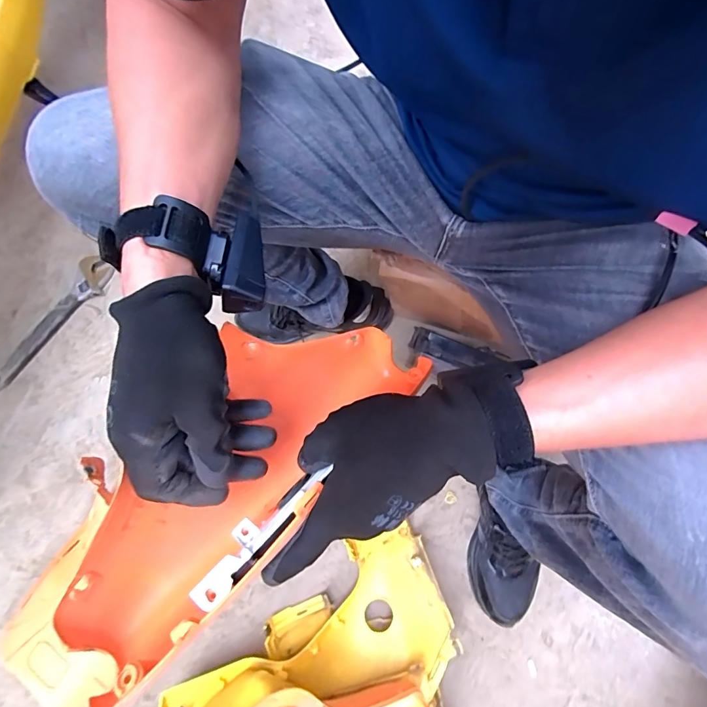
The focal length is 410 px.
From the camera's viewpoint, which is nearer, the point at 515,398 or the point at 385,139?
the point at 515,398

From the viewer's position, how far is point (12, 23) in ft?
2.215

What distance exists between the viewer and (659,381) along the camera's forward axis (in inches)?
7.88

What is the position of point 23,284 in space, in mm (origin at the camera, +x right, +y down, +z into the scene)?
(-651, -139, 819)

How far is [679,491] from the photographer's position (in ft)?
0.706

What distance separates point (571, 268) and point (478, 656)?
1.918 feet

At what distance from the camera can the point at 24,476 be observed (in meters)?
0.725

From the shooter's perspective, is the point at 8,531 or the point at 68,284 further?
the point at 68,284

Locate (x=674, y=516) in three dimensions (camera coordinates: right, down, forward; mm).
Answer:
(172, 87, 214)

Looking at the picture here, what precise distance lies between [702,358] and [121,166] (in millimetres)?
352

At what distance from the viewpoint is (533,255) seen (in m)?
0.353

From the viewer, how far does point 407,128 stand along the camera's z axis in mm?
363

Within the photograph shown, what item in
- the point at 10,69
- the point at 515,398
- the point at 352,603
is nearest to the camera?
the point at 515,398

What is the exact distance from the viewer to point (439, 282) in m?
0.538

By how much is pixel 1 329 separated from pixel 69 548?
43.8 cm

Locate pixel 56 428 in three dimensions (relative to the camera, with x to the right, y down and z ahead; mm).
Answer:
(-533, 133, 749)

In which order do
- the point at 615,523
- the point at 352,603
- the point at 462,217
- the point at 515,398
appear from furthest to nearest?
the point at 352,603, the point at 462,217, the point at 615,523, the point at 515,398

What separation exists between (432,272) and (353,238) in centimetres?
14.4

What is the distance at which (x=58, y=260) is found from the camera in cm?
82.3

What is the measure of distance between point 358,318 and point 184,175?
0.401 metres

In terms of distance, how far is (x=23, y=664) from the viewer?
1.969 feet

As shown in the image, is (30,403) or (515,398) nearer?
(515,398)

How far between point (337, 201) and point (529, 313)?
0.216 meters
